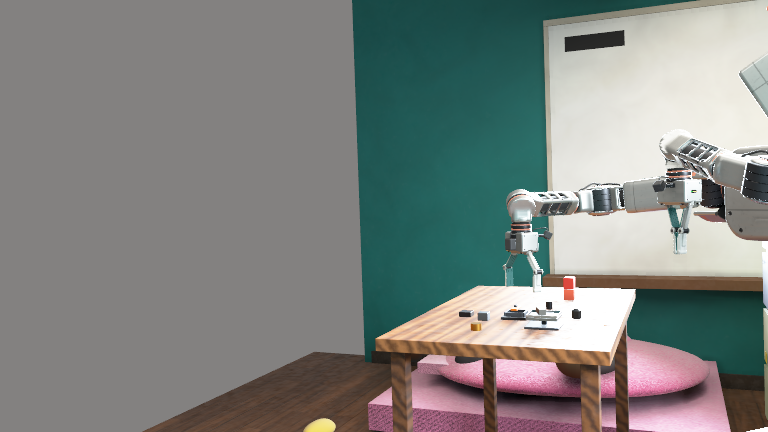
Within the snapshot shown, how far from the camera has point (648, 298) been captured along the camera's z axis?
4.314 meters

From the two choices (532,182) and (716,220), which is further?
(532,182)

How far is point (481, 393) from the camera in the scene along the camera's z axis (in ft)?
12.092

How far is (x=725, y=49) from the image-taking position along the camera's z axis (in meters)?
4.072

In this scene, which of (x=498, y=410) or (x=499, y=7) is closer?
(x=498, y=410)

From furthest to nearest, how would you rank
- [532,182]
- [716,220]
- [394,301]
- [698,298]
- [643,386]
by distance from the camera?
[394,301] → [532,182] → [698,298] → [643,386] → [716,220]

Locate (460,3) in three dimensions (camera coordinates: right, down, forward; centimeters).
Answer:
(52.4, -145.7, 470.6)

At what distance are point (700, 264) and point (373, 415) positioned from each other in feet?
7.217

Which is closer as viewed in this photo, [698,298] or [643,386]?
[643,386]

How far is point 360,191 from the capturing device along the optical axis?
5.067 meters

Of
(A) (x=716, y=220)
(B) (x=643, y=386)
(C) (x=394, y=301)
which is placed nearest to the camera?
(A) (x=716, y=220)

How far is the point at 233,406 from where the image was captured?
4136 millimetres

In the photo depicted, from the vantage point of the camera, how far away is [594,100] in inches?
172.32

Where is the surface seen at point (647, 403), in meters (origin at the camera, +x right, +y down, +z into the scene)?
(1.313, 0.934, 3.421)

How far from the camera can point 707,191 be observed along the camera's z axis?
6.570 ft

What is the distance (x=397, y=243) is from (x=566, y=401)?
72.73 inches

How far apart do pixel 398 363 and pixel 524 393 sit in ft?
4.565

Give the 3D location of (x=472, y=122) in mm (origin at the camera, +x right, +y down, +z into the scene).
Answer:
(607, -641, 4710)

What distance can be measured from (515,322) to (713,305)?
242.1cm

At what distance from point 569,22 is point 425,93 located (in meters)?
1.065

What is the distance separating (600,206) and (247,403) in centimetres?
274.4

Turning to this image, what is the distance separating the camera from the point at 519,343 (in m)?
2.007

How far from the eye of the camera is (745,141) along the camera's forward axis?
405.2 cm
